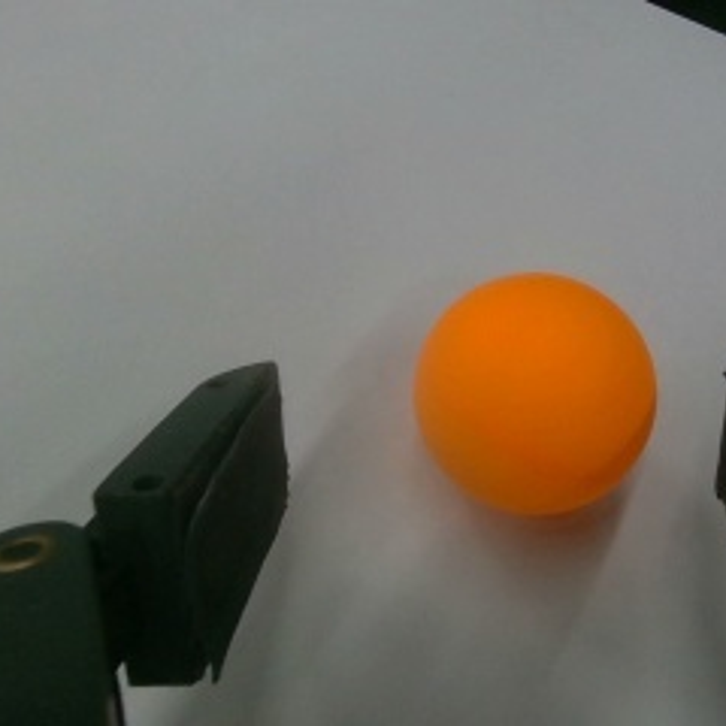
Check which of the small orange plastic ball and the white table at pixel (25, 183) is farther from the camera.
a. the small orange plastic ball
b. the white table
b.
Distance between the white table and the small orange plastic ball at pixel (536, 391) please
a. 17.7 inches
b. 5.0 inches
c. 9.4 inches
b.
open gripper how much for the small orange plastic ball?
a. 2.9 inches
b. 1.5 inches
c. 0.4 inches
d. 0.7 inches
b.
